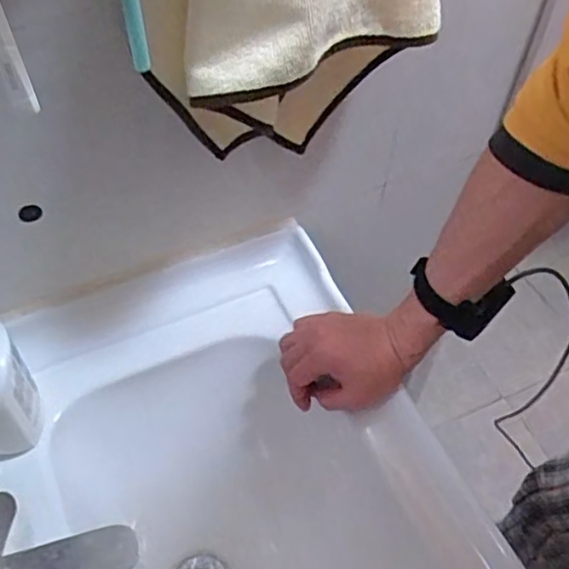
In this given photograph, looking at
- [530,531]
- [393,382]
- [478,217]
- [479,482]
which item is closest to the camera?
[478,217]

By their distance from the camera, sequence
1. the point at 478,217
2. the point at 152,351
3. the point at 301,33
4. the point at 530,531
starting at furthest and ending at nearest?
the point at 530,531 → the point at 152,351 → the point at 478,217 → the point at 301,33

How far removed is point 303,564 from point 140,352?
0.301 metres

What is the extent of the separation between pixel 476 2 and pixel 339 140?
185 mm

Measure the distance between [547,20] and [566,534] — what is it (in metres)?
0.678

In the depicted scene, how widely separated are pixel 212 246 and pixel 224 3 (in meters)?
0.340

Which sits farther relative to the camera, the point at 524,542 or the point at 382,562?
the point at 524,542

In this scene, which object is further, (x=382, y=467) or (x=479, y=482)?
(x=479, y=482)

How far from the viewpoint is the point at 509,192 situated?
480 millimetres

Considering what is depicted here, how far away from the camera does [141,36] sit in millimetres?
416

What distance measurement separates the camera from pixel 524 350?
5.093 ft

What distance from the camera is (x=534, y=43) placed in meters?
0.717

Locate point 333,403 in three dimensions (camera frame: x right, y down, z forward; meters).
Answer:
(0.050, 0.121, 0.637)

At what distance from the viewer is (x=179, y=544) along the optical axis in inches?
26.28

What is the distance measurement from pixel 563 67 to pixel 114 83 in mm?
345

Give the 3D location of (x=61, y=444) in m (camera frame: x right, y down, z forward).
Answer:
(-0.232, 0.166, 0.642)

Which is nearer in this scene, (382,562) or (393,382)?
(393,382)

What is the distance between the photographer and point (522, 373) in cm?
155.6

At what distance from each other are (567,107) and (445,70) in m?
0.303

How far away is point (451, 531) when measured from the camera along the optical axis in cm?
72.1

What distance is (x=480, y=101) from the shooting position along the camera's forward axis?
75.9 centimetres

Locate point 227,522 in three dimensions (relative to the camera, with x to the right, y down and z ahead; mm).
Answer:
(-65, 267, 693)

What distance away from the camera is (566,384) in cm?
162.2
